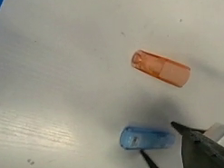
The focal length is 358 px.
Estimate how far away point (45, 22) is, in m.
0.31
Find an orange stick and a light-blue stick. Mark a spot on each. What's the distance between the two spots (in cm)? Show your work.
Orange stick: pixel (161, 68), depth ~ 39.4 cm
Light-blue stick: pixel (145, 138), depth ~ 42.9 cm
Gap in the image plane ~ 8.2 cm
Depth gap = 42.9 - 39.4 = 3.5 cm
Distance = sqrt(gap in the image plane**2 + depth gap**2) = sqrt(8.2**2 + 3.5**2) = 8.9 cm
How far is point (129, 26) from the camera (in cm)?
36.1
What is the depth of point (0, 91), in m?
0.32
